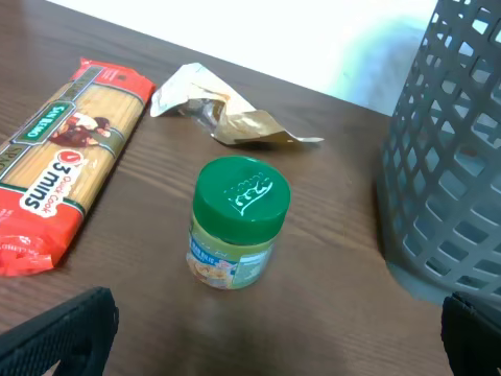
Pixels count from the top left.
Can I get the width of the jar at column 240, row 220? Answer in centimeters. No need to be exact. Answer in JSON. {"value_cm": 6}
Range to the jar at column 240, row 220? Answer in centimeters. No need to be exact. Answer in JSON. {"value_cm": 21}
